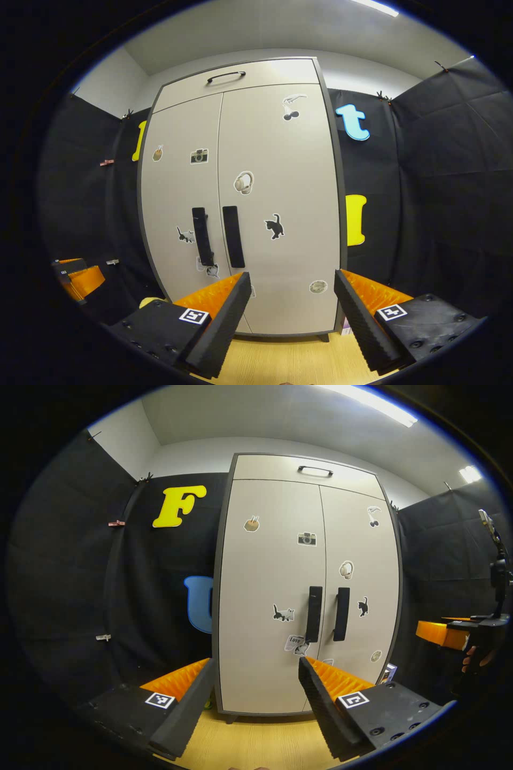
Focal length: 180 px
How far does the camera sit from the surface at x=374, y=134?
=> about 81.7 cm
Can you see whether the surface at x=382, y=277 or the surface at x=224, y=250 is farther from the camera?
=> the surface at x=382, y=277
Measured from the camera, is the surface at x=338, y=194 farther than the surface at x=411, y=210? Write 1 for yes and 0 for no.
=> 0
